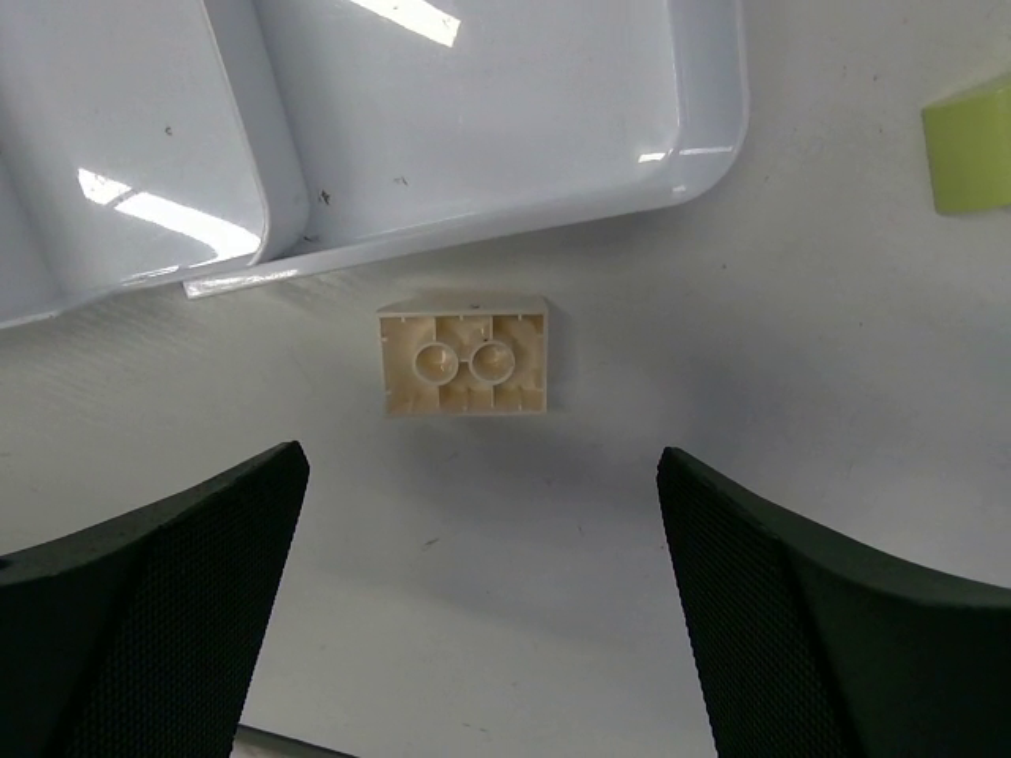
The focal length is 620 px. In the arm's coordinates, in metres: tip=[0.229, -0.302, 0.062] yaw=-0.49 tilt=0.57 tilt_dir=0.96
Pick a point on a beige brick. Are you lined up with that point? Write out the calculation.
Beige brick: at (466, 359)
Where the gripper would land: (475, 410)
Offset right in the picture ~ -0.003 m
Offset up in the picture ~ 0.014 m
Picture right, in the arm's axes = (cos(yaw), sin(yaw)) = (cos(-0.49), sin(-0.49)) = (0.882, -0.471)
Picture up, in the arm's axes = (-sin(yaw), cos(yaw)) = (0.471, 0.882)
Move = offset right * picture right + offset up * picture up = -0.003 * (0.882, -0.471) + 0.014 * (0.471, 0.882) = (0.004, 0.014) m
Target = tip + move = (0.229, -0.302) + (0.004, 0.014) = (0.233, -0.288) m
Distance to move = sqrt(0.004**2 + 0.014**2) = 0.015 m
Lined up (within 0.02 m)? 0.015 < 0.02, so yes
